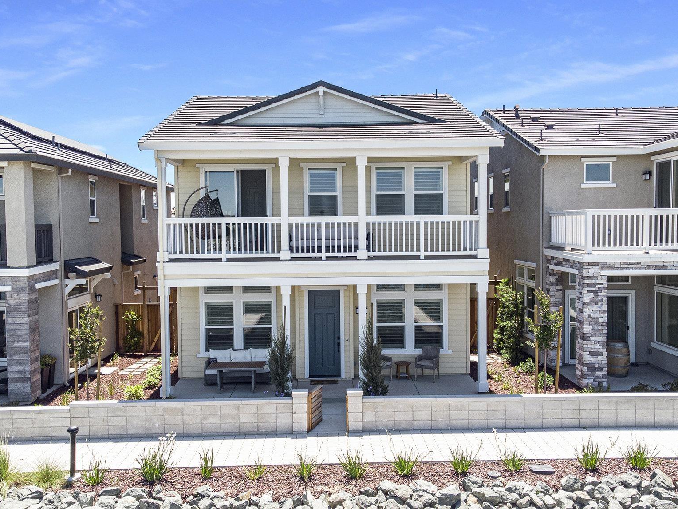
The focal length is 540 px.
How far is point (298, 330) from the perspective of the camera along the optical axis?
44.9 ft

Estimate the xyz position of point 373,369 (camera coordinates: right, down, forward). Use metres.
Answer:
(0.72, 2.39, 11.35)

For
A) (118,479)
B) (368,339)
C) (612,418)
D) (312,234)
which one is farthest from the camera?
(312,234)

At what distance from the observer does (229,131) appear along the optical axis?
1295 cm

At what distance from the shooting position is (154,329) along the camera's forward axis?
16.7 m

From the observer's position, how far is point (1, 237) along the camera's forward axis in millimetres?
12328

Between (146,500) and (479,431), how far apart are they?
5.56 m

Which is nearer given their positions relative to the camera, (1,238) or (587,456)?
(587,456)

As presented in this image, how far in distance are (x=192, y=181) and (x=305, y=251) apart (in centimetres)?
367

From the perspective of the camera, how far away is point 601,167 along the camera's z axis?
14.5m

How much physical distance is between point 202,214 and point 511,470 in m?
8.51

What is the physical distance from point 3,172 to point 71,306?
3625 mm

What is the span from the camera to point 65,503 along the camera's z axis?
24.2 ft

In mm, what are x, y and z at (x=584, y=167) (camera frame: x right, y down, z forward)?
(6435, -2275, 14349)

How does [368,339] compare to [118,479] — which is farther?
[368,339]

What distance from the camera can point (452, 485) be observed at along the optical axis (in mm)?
7675

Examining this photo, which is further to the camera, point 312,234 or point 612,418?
point 312,234

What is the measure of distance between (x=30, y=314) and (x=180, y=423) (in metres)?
5.08

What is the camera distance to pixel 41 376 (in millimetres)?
12585

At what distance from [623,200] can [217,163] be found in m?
10.7

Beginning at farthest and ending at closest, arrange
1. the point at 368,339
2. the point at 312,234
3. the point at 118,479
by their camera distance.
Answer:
the point at 312,234 → the point at 368,339 → the point at 118,479

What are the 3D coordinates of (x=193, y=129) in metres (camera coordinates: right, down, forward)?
(-3.52, -3.01, 13.10)

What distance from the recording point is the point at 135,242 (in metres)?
19.4
